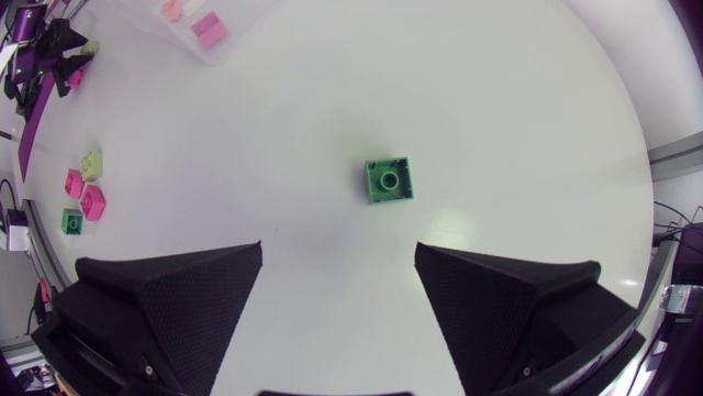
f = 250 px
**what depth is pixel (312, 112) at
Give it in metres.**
The camera is 0.208 m from pixel (312, 112).

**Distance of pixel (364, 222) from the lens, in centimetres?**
The depth is 19.6 cm.

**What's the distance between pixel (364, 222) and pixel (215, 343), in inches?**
Around 5.8 in, point to point.

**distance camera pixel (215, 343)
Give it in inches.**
Estimated at 2.4 in.

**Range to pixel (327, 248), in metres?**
Roughly 0.193 m from the viewpoint.

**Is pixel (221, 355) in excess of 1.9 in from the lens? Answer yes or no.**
Yes

